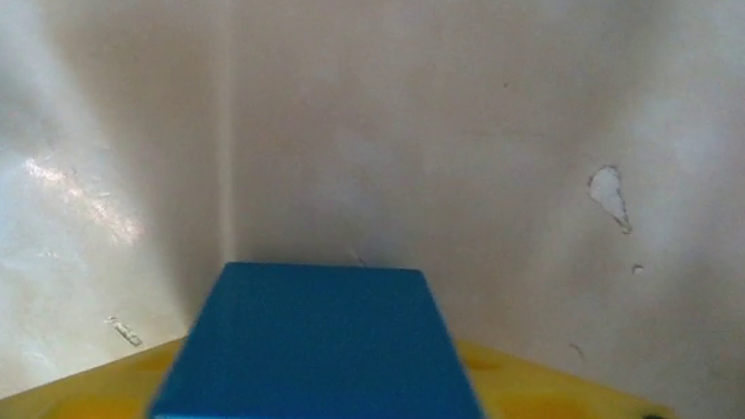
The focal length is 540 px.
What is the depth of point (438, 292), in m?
0.09
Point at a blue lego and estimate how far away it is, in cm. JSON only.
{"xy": [319, 373], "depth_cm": 6.1}
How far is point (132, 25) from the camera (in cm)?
8.5
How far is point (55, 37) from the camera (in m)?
0.09
